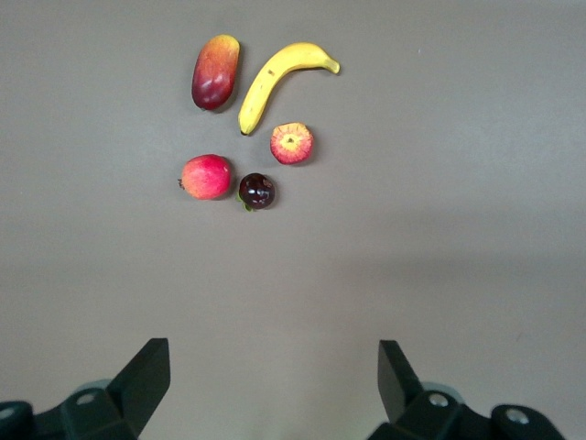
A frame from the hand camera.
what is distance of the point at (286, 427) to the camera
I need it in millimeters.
692
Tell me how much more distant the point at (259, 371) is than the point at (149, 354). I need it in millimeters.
545
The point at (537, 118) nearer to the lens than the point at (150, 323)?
Yes.
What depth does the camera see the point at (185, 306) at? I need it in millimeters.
670
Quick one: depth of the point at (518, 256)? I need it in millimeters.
610
